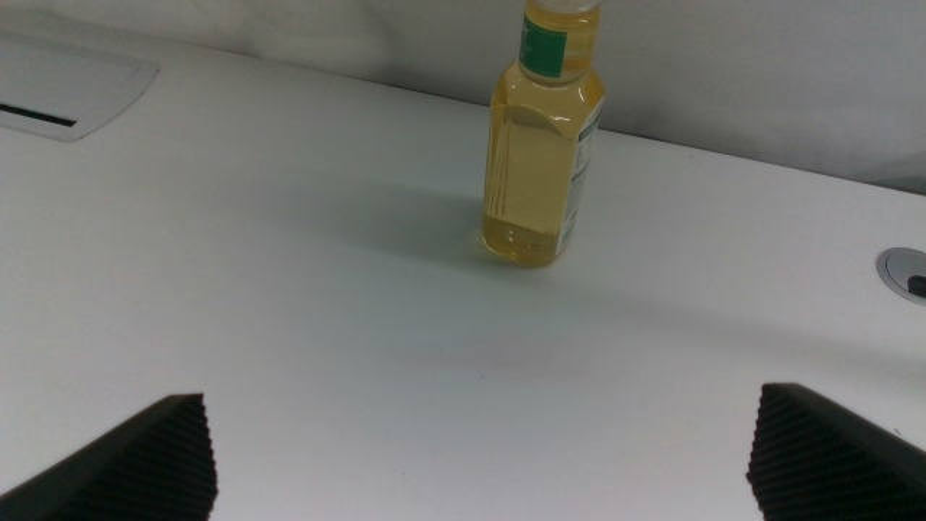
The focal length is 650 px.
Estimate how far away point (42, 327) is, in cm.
40.0
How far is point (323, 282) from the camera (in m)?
0.444
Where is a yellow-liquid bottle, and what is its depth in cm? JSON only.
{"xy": [547, 96], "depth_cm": 36.2}
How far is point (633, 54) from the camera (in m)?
0.546
